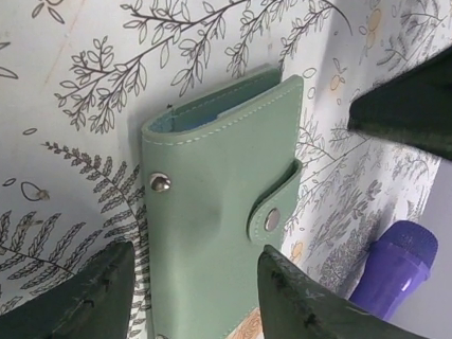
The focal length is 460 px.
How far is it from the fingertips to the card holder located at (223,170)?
2.8 centimeters.
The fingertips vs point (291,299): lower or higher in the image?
Higher.
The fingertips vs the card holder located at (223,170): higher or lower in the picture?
Lower.
